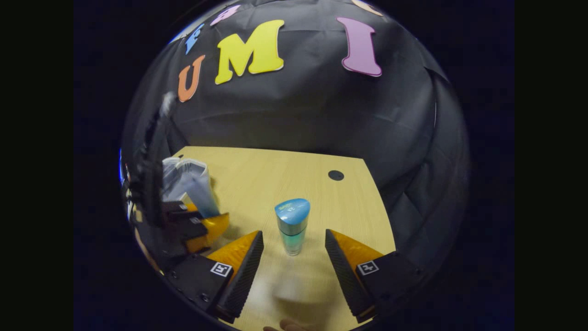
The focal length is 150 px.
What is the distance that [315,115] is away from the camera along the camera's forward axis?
1.855ft

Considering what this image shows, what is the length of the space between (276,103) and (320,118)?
0.196 m

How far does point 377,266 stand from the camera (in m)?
0.067

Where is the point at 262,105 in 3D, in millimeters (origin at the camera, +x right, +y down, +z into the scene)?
(-126, -357, 567)

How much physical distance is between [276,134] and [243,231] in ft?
1.633

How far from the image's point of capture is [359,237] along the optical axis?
0.991 ft

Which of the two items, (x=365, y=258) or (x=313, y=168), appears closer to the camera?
(x=365, y=258)

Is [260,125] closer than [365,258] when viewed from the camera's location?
No

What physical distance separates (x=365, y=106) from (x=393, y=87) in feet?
0.605

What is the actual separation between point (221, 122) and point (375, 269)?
2.634 feet

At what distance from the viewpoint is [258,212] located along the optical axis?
0.379 meters

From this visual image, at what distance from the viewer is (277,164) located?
57.9 centimetres

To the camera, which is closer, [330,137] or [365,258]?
[365,258]

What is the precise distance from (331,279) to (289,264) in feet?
0.307

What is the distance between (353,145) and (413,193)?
20.31 inches

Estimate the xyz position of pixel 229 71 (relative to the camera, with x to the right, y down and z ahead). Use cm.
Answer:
(-27.4, -53.7, 45.6)

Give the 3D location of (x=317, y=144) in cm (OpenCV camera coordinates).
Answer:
(11.5, -18.1, 65.3)

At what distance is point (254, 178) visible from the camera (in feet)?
1.660

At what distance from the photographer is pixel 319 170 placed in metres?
0.539

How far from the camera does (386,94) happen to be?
0.436 m

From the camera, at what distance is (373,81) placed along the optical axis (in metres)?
0.415
